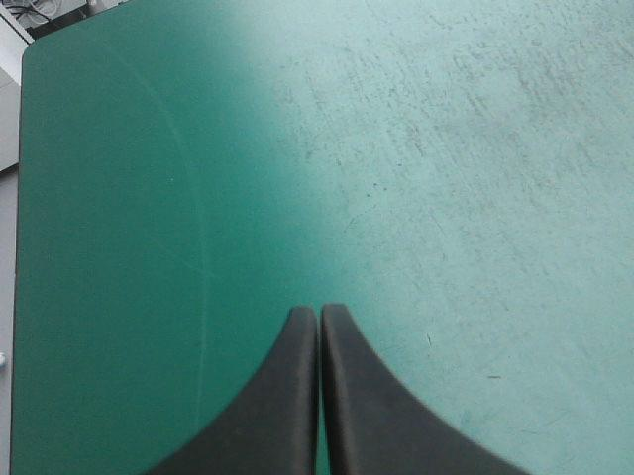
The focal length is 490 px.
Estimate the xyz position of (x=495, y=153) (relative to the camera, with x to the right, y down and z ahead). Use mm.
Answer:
(164, -53, 441)

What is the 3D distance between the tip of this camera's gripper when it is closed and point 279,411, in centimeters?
4.7

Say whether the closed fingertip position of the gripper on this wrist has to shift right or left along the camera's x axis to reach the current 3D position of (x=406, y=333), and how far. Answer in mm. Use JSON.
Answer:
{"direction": "right", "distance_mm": 72}

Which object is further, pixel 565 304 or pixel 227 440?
pixel 565 304

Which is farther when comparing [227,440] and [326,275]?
[326,275]

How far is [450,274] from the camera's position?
15.70 inches

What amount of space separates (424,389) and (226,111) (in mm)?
351

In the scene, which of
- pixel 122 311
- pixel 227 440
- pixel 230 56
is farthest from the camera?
pixel 230 56

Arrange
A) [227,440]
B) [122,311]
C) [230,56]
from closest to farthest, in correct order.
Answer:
1. [227,440]
2. [122,311]
3. [230,56]

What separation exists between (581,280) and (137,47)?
1.848ft

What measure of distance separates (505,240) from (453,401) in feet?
0.441

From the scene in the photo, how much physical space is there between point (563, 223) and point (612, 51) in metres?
0.190

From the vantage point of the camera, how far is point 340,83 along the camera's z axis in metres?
0.523

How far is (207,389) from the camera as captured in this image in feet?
1.314

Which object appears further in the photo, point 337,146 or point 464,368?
point 337,146

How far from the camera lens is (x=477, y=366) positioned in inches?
14.24

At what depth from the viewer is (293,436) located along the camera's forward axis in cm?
6.7

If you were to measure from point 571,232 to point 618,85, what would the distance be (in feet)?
0.513

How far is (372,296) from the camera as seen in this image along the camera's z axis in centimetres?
40.5

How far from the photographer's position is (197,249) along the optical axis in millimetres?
466

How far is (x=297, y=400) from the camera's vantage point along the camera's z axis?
77 millimetres

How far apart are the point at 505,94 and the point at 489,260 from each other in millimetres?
173

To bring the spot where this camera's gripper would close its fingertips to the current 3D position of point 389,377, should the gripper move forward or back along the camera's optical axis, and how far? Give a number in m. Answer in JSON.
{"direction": "back", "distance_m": 0.036}

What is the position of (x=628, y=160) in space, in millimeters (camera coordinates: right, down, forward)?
(261, -43, 410)

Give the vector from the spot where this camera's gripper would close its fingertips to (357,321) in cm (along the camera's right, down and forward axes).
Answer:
(3.4, 5.7, 27.8)

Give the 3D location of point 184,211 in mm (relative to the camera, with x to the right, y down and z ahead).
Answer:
(-128, -2, 491)

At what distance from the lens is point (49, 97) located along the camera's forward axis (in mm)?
624
